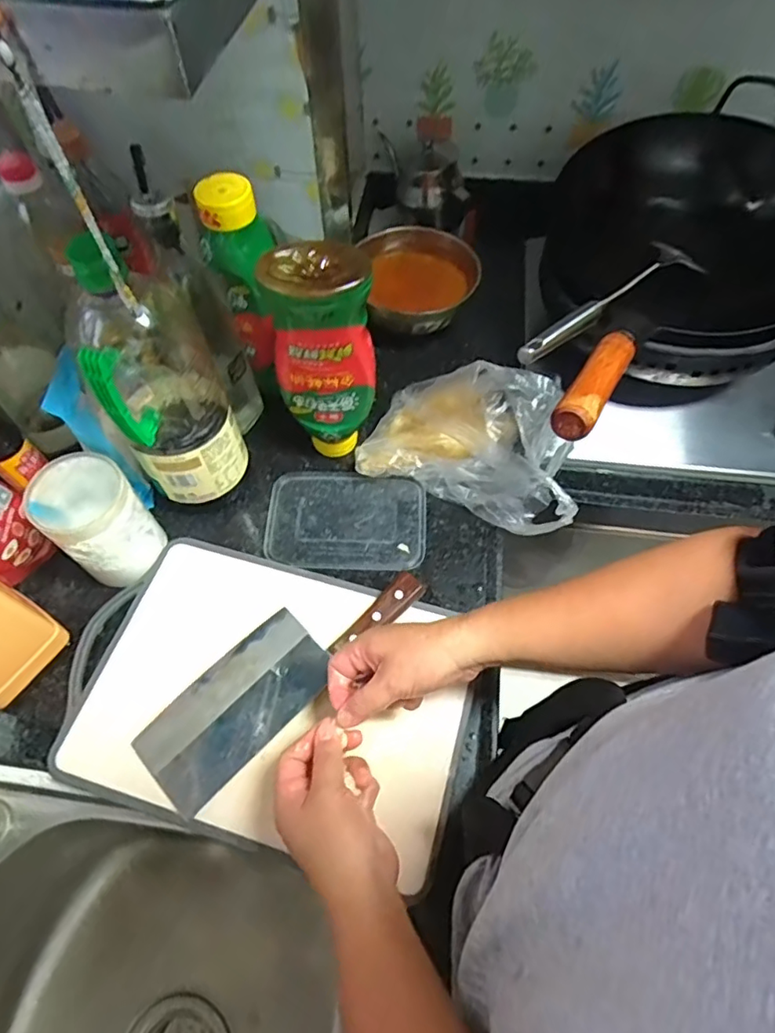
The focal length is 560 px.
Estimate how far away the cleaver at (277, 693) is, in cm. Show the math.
Edges: (169, 800), (405, 572)
Real size: about 29.5 cm
Apparent size = sqrt((405 - 169)^2 + (800 - 572)^2) = 328 px
Depth = focal length * real size / apparent size = 560 * 29.5 / 328 = 50.4 cm
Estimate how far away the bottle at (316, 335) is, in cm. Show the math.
Edges: (319, 240), (329, 458)
Real size: about 21.8 cm
Apparent size = sqrt((329 - 319)^2 + (458 - 240)^2) = 218 px
Depth = focal length * real size / apparent size = 560 * 21.8 / 218 = 56.0 cm
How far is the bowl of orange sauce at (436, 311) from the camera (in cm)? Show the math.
Edges: (373, 281), (480, 281)
Real size: about 14.1 cm
Apparent size = 480 - 373 = 107 px
Depth = focal length * real size / apparent size = 560 * 14.1 / 107 = 73.8 cm
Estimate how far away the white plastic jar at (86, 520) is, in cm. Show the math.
Edges: (44, 465), (149, 569)
Real size: about 14.3 cm
Apparent size = sqrt((149 - 44)^2 + (569 - 465)^2) = 148 px
Depth = focal length * real size / apparent size = 560 * 14.3 / 148 = 54.1 cm
